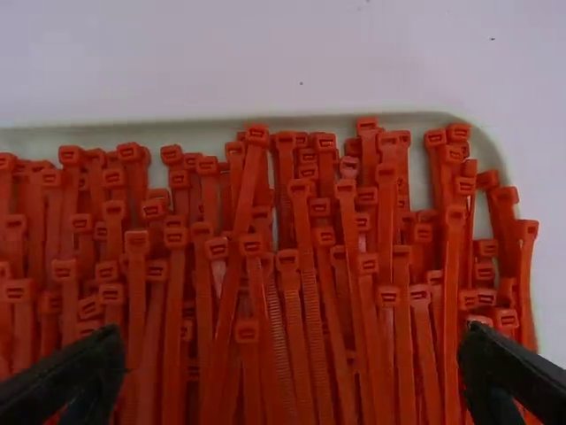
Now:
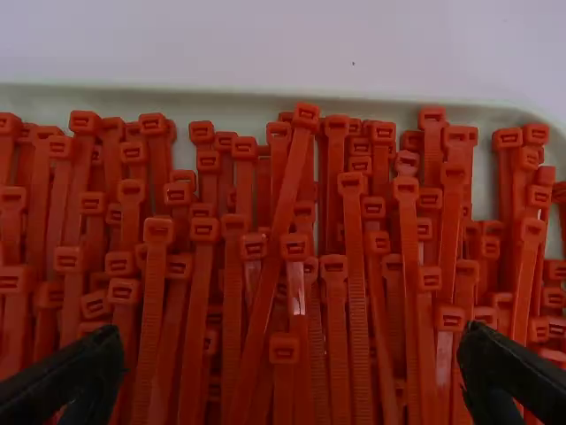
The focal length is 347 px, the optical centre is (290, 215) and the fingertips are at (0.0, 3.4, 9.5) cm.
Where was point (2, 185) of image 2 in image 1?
[5, 214]
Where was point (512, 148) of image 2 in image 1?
[438, 146]
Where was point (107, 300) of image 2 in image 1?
[99, 302]
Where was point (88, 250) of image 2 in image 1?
[81, 262]
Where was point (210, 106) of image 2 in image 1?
[177, 132]
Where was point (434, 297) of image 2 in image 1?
[375, 278]
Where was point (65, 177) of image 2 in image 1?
[58, 203]
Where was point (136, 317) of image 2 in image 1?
[124, 315]
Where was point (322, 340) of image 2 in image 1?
[282, 322]
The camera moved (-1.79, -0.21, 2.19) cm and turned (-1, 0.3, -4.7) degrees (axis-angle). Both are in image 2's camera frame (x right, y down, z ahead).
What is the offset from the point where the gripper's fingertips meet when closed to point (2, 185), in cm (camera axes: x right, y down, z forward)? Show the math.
In image 1: (5, 214)
Lens distortion: small
Corrected for the turn = (5, 214) rotated by (1, -0.3, 4.7) degrees = (3, 184)
Disparity in x = 3 - 2 = 1 px, too small to triangulate
Depth by eye ≈ 12.2 cm
Right of the camera ≈ -10.3 cm
Down from the camera ≈ -1.1 cm
Offset = (right, down, depth) - fingertips = (-10.3, -1.1, 12.2) - (0.0, 3.4, 9.5) = (-10.3, -4.5, 2.7) cm
If I closed now, would that point be between the fingertips? no
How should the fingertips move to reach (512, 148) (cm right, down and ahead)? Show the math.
In image 1: (438, 146)
Lens distortion: small
Corrected for the turn = (438, 146) rotated by (1, -0.3, 4.7) degrees = (442, 152)
Disparity in x = 442 - 512 = -70 px
Pixels from centre = 442 - 290 = 152 px
Depth = (focal length × move right - pixels from centre × move ahead) / disparity = (347 × (-1.79) - 152 × 2.19) / (-70) = (-621.13 - 332.88) / (-70) = -954.01 / (-70) = 13.6 cm
Right of the camera = (x - centre x) × depth / focal length = (512 - 290) × 13.6 / 347 = 8.7 cm
Down from the camera = (y - centre y) × depth / focal length = (148 - 215) × 13.6 / 347 = -2.6 cm
Offset = (right, down, depth) - fingertips = (8.7, -2.6, 13.6) - (0.0, 3.4, 9.5) = (8.7, -6.0, 4.1) cm
If I closed now, would that point be between the fingertips? no
